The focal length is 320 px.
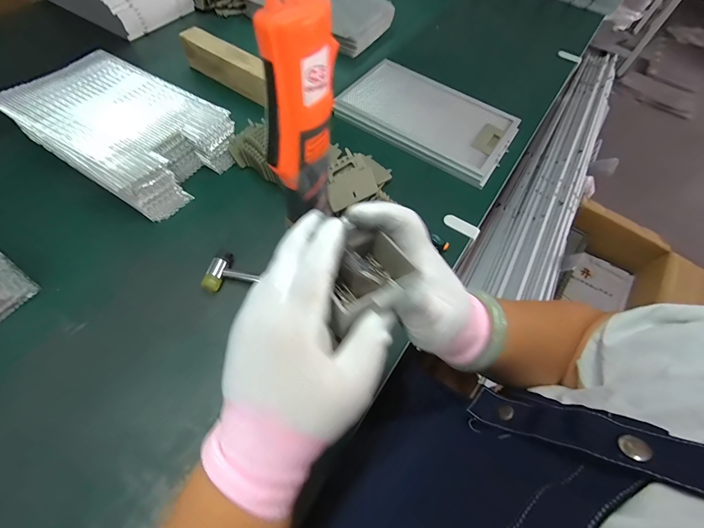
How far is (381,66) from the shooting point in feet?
2.40

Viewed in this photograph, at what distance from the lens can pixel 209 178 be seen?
0.57 m

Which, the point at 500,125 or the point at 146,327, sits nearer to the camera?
the point at 146,327

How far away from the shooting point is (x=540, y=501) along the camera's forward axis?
0.570ft

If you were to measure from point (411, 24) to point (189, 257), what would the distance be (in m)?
1.26

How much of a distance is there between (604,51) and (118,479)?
9.602 ft

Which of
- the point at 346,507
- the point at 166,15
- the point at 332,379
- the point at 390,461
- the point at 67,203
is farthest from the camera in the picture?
the point at 166,15

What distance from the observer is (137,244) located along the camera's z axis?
49.2cm

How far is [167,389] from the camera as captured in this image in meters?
0.41

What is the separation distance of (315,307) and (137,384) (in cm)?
36.6

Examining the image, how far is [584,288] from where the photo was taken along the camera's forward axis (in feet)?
2.83

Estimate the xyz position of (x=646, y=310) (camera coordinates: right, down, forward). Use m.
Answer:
(0.233, 0.037, 0.255)

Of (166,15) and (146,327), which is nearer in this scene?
(146,327)

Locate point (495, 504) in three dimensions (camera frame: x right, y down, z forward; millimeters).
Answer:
(135, 227, 305)

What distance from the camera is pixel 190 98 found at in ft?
1.84

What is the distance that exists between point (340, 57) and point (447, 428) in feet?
2.75

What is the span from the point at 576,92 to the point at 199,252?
3.564ft

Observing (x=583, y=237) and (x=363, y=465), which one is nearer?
(x=363, y=465)

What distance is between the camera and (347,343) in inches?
7.44

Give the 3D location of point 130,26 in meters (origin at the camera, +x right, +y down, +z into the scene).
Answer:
(-0.505, -0.540, 0.734)

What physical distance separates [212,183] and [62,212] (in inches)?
8.69

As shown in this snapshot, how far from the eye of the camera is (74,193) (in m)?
0.51

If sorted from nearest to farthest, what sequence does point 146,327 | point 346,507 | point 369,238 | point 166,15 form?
point 369,238 < point 346,507 < point 146,327 < point 166,15
